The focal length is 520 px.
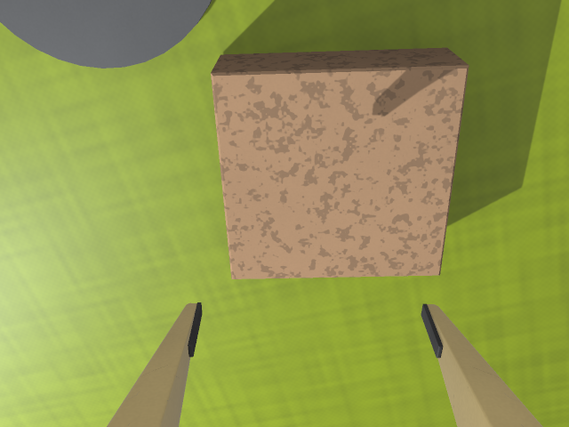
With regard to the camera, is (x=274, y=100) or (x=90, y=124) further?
(x=90, y=124)

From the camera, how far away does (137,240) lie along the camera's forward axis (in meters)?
0.235

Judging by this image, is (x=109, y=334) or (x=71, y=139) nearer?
(x=71, y=139)

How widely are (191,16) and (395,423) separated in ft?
0.773

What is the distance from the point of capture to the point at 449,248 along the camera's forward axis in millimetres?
234

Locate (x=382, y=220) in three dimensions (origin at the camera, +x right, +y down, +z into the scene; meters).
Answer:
(0.037, 0.002, 0.195)

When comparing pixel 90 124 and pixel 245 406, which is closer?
pixel 90 124

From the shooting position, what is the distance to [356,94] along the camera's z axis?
0.564 ft

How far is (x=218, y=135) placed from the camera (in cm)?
18.0

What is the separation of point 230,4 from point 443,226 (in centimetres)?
11.2

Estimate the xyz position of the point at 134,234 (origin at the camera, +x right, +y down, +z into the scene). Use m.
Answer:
(-0.067, 0.009, 0.233)

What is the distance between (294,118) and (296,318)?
11.5 centimetres

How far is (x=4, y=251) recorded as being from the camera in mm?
238

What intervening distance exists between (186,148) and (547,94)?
14.3cm

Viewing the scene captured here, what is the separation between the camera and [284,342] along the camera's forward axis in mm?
263

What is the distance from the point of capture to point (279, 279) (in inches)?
9.61

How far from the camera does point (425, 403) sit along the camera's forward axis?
0.929ft
